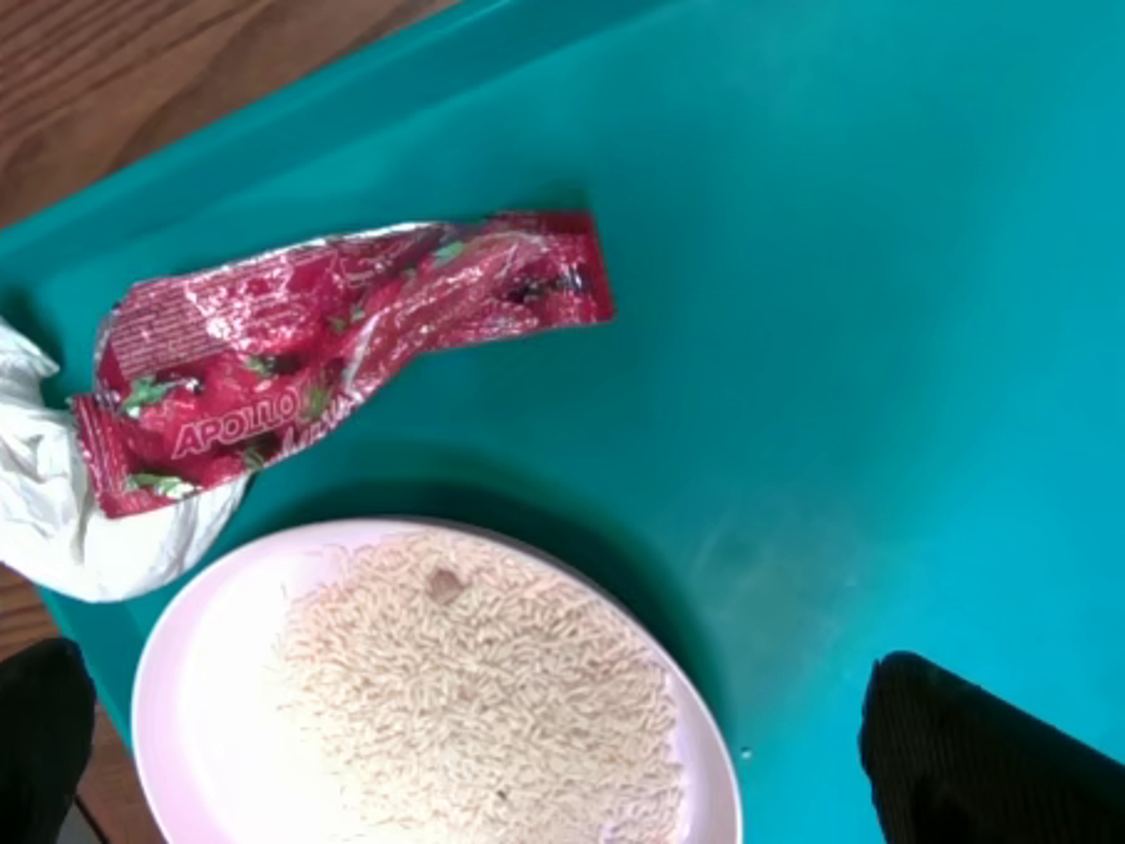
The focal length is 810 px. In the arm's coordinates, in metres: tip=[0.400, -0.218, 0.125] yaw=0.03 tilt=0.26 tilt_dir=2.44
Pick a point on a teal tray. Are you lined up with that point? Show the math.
Teal tray: pixel (902, 435)
Where the gripper would land: (570, 395)
Error right in the picture: about 0.083 m
Error up in the picture: about -0.005 m
Picture right, in the arm's axes = (cos(yaw), sin(yaw)) = (cos(0.03), sin(0.03)) = (1.000, 0.030)
Picture up, in the arm's axes = (-sin(yaw), cos(yaw)) = (-0.030, 1.000)
Move = error right * picture right + error up * picture up = 0.083 * (1.000, 0.030) + (-0.005) * (-0.030, 1.000) = (0.083, -0.003) m
Target = tip + move = (0.400, -0.218) + (0.083, -0.003) = (0.483, -0.221) m
Distance to move = sqrt(0.083^2 + (-0.003)^2) = 0.083 m
Lined up (within 0.02 m)? 0.083 >= 0.02, so no
